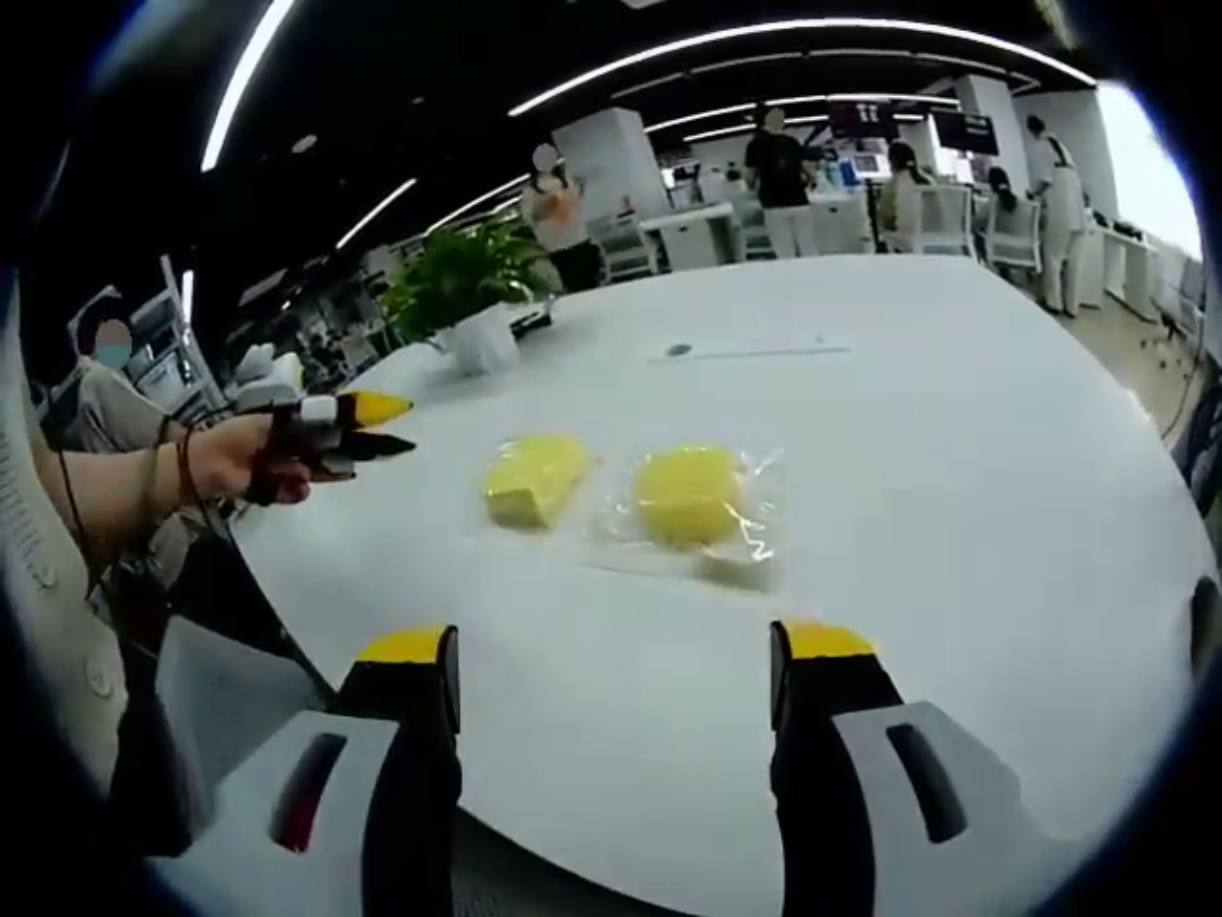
The vector from the small round yellow block at (690, 495) to the potted plant at (447, 297) has a length of 66 cm.
For the small round yellow block at (690, 495), the width is 8 cm.
